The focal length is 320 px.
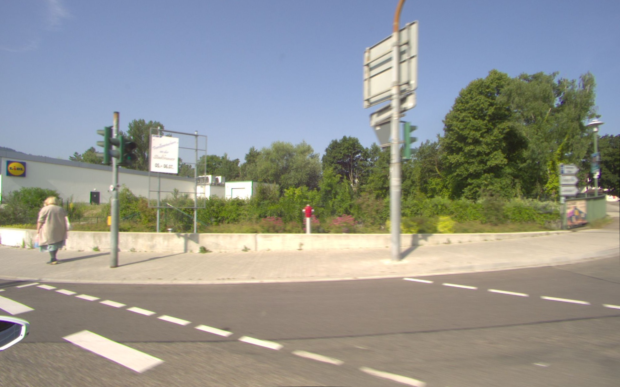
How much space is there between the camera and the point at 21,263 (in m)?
7.71

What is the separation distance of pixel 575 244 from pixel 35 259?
14.1m

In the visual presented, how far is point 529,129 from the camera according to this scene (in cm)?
3503

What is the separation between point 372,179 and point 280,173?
22.1 metres

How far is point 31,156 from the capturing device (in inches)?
1751

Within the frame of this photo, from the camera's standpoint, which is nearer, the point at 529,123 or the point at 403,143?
the point at 403,143

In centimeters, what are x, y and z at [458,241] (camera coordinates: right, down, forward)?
(434, 118, 929)

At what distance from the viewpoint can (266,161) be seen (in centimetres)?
6643

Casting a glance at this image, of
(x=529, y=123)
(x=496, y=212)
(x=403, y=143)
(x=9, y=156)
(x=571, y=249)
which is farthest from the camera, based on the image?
(x=9, y=156)

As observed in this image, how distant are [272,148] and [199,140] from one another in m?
55.7

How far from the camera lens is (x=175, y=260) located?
7.91m

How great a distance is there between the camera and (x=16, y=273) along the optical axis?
6.74 meters

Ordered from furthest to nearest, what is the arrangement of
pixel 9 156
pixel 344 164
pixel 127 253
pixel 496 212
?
pixel 344 164 > pixel 9 156 > pixel 496 212 > pixel 127 253

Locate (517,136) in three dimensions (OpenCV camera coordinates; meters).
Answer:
(25.97, -7.53, 39.73)

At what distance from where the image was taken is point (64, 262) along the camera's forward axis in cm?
781

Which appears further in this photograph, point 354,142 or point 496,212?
point 354,142

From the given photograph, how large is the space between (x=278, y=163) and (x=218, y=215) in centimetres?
4166

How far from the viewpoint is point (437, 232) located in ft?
32.4

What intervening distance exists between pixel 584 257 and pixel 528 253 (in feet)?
3.71

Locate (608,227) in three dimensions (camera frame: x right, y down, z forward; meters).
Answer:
(10.79, 0.97, 11.48)

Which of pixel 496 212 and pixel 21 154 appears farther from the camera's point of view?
pixel 21 154

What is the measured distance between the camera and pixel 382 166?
52.3 metres

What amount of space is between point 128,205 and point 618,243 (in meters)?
34.1
